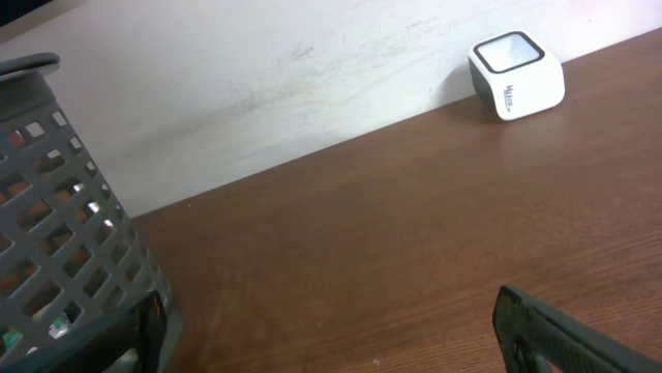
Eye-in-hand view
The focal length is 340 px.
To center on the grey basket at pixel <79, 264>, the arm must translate left.
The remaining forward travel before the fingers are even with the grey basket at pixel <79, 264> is 5 in.
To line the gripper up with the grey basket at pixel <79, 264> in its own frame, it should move 7 in left and 3 in down.
